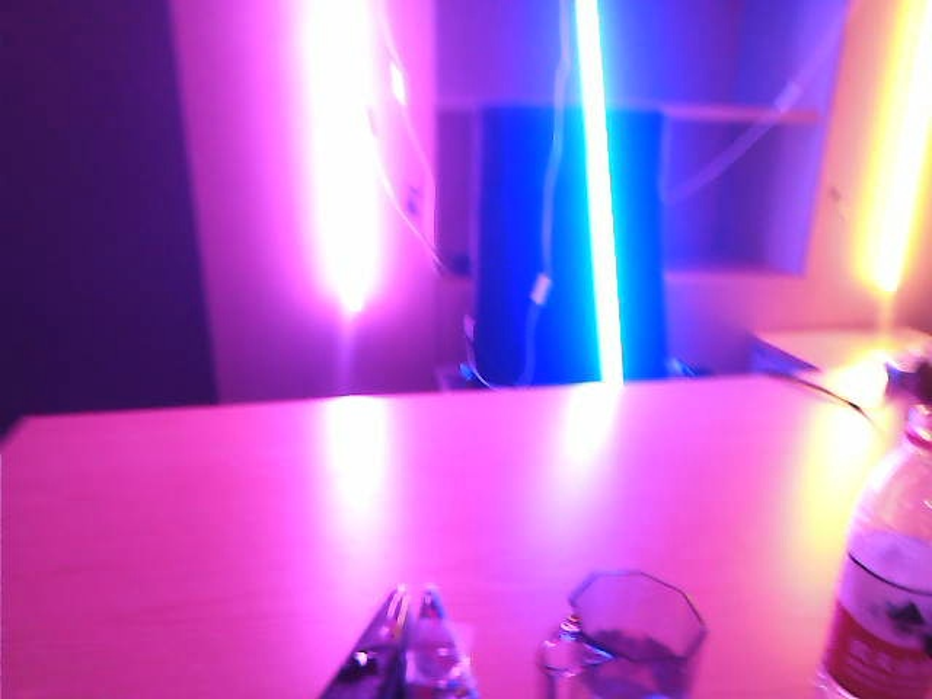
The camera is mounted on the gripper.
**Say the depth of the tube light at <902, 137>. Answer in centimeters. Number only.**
165.7

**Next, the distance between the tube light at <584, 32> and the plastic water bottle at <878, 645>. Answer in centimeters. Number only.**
151.6

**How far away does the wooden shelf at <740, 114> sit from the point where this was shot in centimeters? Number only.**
185.9

